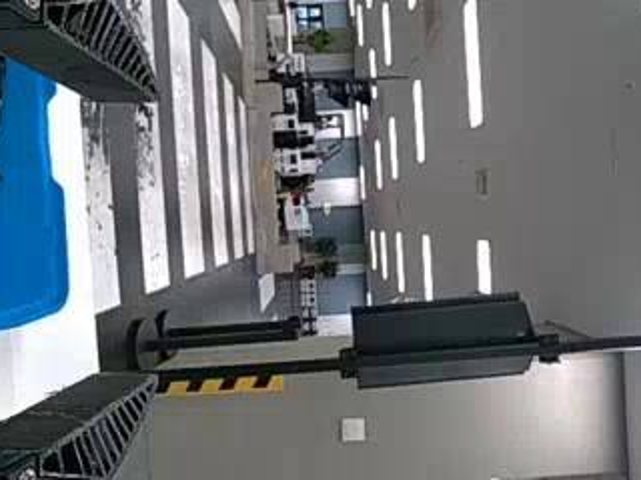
**Which is at a greater distance from the camera, pixel x=197, y=185 or pixel x=419, y=407?**
pixel x=197, y=185

**Checking: how far is pixel x=227, y=419 from my camera right now? Answer in feet. Just the number.**
7.7

**How much is the distance from pixel x=197, y=185 to pixel x=419, y=407? Answer in feet. Just the number.**
8.3

**how far behind pixel x=399, y=453, depth-wise, is pixel x=399, y=107? Answer in feet. Just the number.**
18.0

**Estimate depth: pixel x=243, y=425. Answer in feet. Just the number.**
7.7

**What's the range from the camera to pixel x=463, y=427? Answer in feet. Just the number.**
7.7

